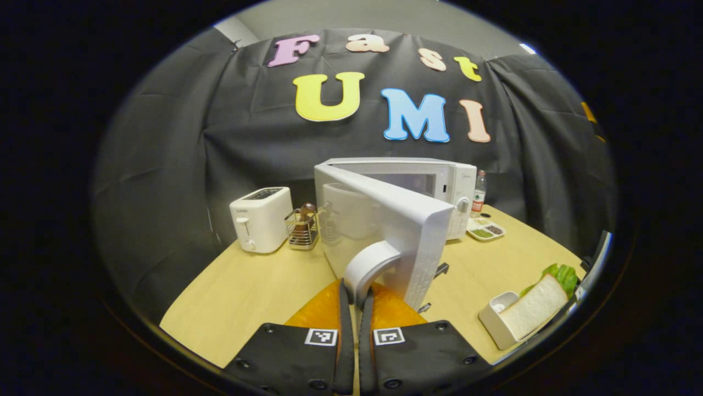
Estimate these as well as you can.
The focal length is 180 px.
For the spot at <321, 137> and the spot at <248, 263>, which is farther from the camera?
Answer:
the spot at <321, 137>
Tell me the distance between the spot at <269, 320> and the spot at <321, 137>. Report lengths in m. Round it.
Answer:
0.76 m
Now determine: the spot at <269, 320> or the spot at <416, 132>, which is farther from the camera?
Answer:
the spot at <416, 132>
